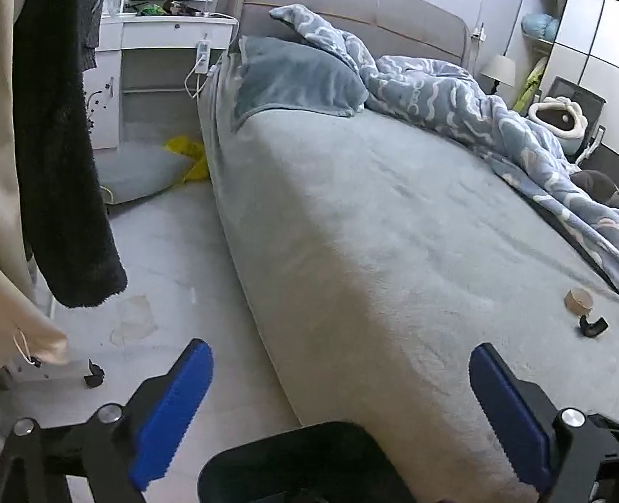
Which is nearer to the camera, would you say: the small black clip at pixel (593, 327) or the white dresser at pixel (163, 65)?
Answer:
The small black clip, I think.
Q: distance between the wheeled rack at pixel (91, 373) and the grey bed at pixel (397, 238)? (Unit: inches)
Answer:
Straight line: 25.1 inches.
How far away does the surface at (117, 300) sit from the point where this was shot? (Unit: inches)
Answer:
Approximately 31.2 inches.
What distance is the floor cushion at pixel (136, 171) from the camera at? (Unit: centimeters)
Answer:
Close to 112.5 centimeters.
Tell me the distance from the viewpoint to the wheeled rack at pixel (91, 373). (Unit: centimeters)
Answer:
Approximately 56.2 centimeters.
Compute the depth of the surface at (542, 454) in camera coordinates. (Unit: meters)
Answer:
Close to 0.056 meters.
